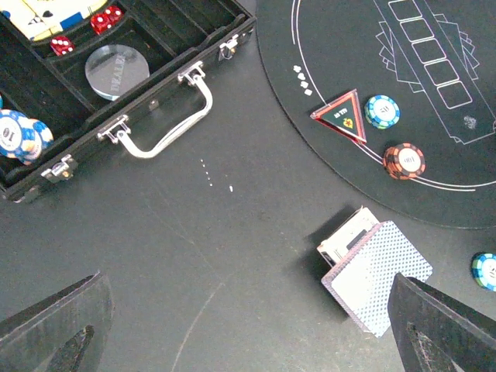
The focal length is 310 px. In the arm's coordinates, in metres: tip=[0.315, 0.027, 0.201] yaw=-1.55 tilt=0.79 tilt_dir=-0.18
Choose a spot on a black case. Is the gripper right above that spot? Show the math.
Black case: pixel (184, 36)
Spot straight below the gripper: (212, 290)
Offset right in the image ≈ -0.043 m
Offset up in the image ≈ 0.264 m
Image right, in the arm's axes = (cos(yaw), sin(yaw)) = (cos(-1.55), sin(-1.55)) = (0.021, -1.000)
Image up, in the arm's axes = (-sin(yaw), cos(yaw)) = (1.000, 0.021)
Move = offset right * image right + offset up * image up = -0.043 * (0.021, -1.000) + 0.264 * (1.000, 0.021) = (0.263, 0.049) m
Target = tip + move = (0.315, 0.027) + (0.263, 0.049) = (0.578, 0.076) m
Distance to move = sqrt(0.263^2 + 0.049^2) = 0.268 m
Lined up (within 0.02 m)? 0.268 >= 0.02, so no
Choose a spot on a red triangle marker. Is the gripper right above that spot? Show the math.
Red triangle marker: pixel (339, 115)
Spot straight below the gripper: (212, 290)
Offset right in the image ≈ 0.138 m
Offset up in the image ≈ 0.191 m
Image right, in the arm's axes = (cos(yaw), sin(yaw)) = (cos(-1.55), sin(-1.55)) = (0.021, -1.000)
Image up, in the arm's axes = (-sin(yaw), cos(yaw)) = (1.000, 0.021)
Move = offset right * image right + offset up * image up = 0.138 * (0.021, -1.000) + 0.191 * (1.000, 0.021) = (0.194, -0.134) m
Target = tip + move = (0.315, 0.027) + (0.194, -0.134) = (0.509, -0.107) m
Distance to move = sqrt(0.194^2 + (-0.134)^2) = 0.236 m
Lined up (within 0.02 m)? 0.236 >= 0.02, so no
